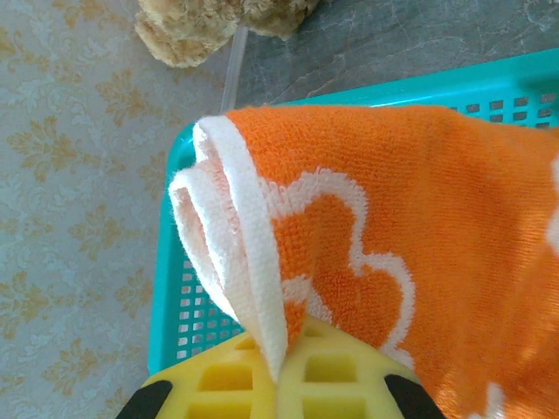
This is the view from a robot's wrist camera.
The segment joining point (521,32) and the teal tray at (170,297) has a length of 331 mm.
The camera sees point (482,243) at a depth of 123 mm.
The photo places the bear at (218,24) at a depth of 262 mm.
In terms of distance to the camera, between point (40,264) and point (248,200) the larger belongs to point (40,264).
As for point (104,274) and point (31,60), the farther away is point (104,274).
The teal tray at (170,297) appears at a camera distance of 272 mm.
In this image, the depth of point (521,32) is roughly 250 mm.
